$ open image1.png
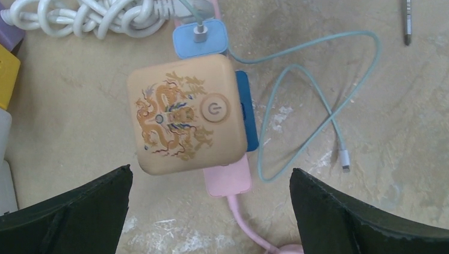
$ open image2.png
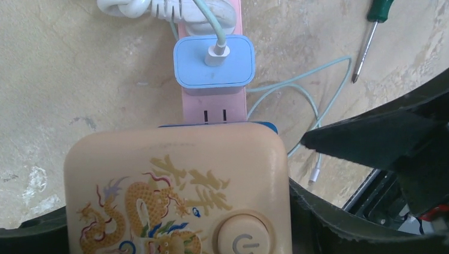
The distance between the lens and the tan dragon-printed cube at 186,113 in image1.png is 12.9cm.
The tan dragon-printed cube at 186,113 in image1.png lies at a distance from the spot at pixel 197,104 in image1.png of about 0.7cm.
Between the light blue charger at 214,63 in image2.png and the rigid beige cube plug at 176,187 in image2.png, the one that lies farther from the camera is the light blue charger.
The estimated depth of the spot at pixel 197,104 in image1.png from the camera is 12.8cm.
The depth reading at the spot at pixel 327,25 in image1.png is 27.3cm.
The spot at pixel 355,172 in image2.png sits 37.4cm from the camera.
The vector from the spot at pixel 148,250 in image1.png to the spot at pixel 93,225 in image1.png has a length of 20.0cm.
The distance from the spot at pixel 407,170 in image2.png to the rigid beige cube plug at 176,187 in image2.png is 18.8cm.
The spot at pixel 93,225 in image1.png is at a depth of 10.0cm.
